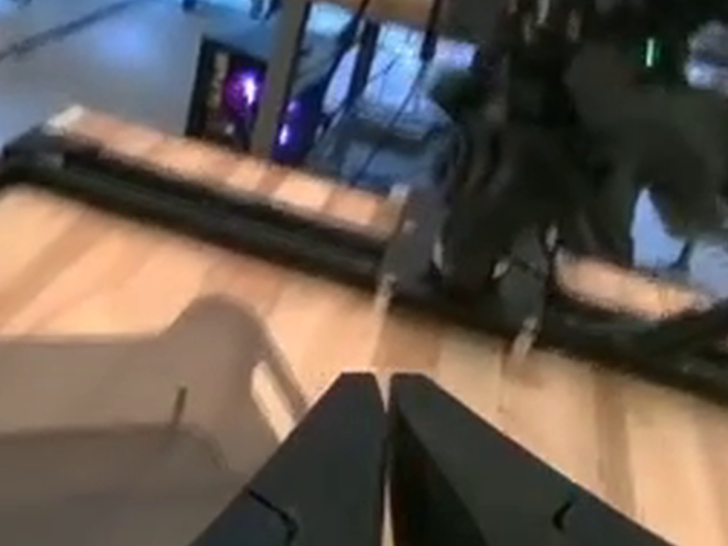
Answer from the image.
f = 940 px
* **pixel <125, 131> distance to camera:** 85 centimeters
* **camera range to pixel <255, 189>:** 81 centimeters
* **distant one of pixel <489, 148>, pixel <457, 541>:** pixel <489, 148>
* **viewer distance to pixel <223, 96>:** 257 centimeters
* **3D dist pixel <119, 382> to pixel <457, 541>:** 44 centimeters
